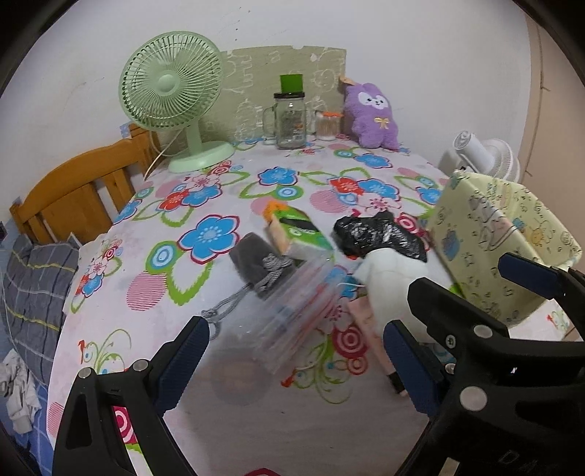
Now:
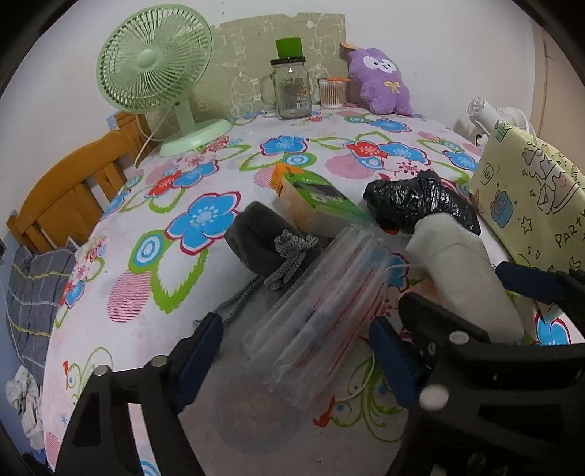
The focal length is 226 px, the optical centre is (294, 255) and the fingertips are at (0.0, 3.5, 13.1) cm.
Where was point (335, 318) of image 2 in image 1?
[297, 313]
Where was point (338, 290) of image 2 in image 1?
[301, 295]
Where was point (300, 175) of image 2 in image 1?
[285, 211]
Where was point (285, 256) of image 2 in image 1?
[269, 270]
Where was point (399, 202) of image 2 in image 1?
[358, 236]
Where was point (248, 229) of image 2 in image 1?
[246, 251]
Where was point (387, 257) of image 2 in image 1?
[341, 276]
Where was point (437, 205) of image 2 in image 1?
[387, 239]
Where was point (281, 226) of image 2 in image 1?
[268, 251]
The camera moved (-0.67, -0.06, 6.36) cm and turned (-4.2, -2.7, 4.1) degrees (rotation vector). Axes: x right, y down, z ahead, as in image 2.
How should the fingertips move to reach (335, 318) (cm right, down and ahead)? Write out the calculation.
Same point in image 1: (297, 313)
Lens distortion: small
Without the rotation = (297, 313) rotated by (4.2, 2.7, -4.1) degrees = (311, 295)
Disparity in x = 311 - 335 = -24 px
Pixels from centre = 311 - 294 = 17 px
Depth = (focal length × move right - pixels from centre × move ahead) / disparity = (226 × (-0.67) - 17 × 6.36) / (-24) = (-151.42 - 108.12) / (-24) = -259.54 / (-24) = 10.8 cm
Right of the camera = (x - centre x) × depth / focal length = (335 - 294) × 10.8 / 226 = 2.0 cm
Down from the camera = (y - centre y) × depth / focal length = (318 - 255) × 10.8 / 226 = 3.0 cm
Offset = (right, down, depth) - fingertips = (2.0, 3.0, 10.8) - (0.0, 3.5, 13.1) = (2.0, -0.5, -2.3) cm
Would the fingertips close on that exact spot? maybe
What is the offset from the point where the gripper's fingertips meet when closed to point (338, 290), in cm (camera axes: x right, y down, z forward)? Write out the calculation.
Same point in image 1: (301, 295)
Lens distortion: small
Without the rotation = (301, 295) rotated by (4.2, 2.7, -4.1) degrees = (314, 277)
Disparity in x = 314 - 338 = -24 px
Pixels from centre = 314 - 294 = 20 px
Depth = (focal length × move right - pixels from centre × move ahead) / disparity = (226 × (-0.67) - 20 × 6.36) / (-24) = (-151.42 - 127.2) / (-24) = -278.62 / (-24) = 11.6 cm
Right of the camera = (x - centre x) × depth / focal length = (338 - 294) × 11.6 / 226 = 2.3 cm
Down from the camera = (y - centre y) × depth / focal length = (290 - 255) × 11.6 / 226 = 1.8 cm
Offset = (right, down, depth) - fingertips = (2.3, 1.8, 11.6) - (0.0, 3.5, 13.1) = (2.3, -1.7, -1.5) cm
Would the fingertips close on that exact spot? no
